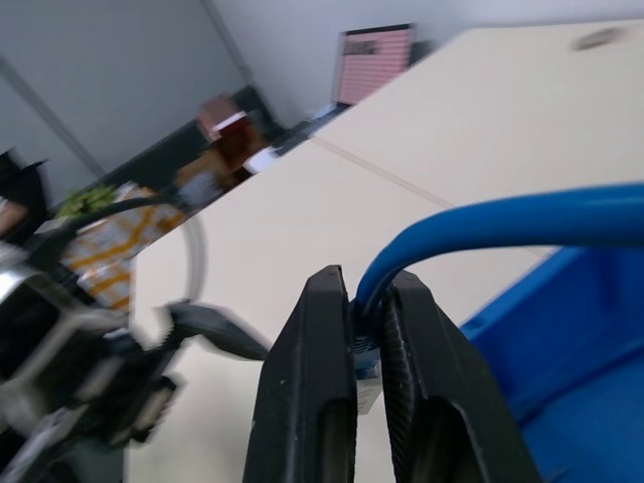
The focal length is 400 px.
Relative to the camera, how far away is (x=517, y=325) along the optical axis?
7.96 inches

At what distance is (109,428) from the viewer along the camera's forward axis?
0.19m

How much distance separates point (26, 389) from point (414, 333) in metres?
0.18

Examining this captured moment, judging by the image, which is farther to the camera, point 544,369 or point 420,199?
point 420,199

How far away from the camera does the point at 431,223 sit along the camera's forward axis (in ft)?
0.20

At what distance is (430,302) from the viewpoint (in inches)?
2.97

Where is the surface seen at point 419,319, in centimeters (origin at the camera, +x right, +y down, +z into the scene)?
(1.8, 1.4, 7.1)

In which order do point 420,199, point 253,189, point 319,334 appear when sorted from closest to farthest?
point 319,334, point 420,199, point 253,189

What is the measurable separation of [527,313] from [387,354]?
0.16 metres

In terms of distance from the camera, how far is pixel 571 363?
0.23 meters

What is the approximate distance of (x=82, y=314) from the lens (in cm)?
18.6

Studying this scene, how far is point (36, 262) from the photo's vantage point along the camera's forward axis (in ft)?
0.65

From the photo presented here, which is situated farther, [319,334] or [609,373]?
[609,373]

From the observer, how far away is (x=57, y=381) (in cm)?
17.5

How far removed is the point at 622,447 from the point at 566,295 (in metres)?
0.08

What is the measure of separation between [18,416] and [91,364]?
0.03 m

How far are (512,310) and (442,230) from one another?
0.525 feet

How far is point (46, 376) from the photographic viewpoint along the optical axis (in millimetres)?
174

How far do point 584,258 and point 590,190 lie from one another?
0.19 metres

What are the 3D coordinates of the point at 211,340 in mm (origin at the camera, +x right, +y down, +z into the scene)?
(-55, 51, 206)

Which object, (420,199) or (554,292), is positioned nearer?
(554,292)

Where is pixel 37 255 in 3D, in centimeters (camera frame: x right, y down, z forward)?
(-14.3, 0.7, 20.1)

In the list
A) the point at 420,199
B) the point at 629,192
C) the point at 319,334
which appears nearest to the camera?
the point at 629,192
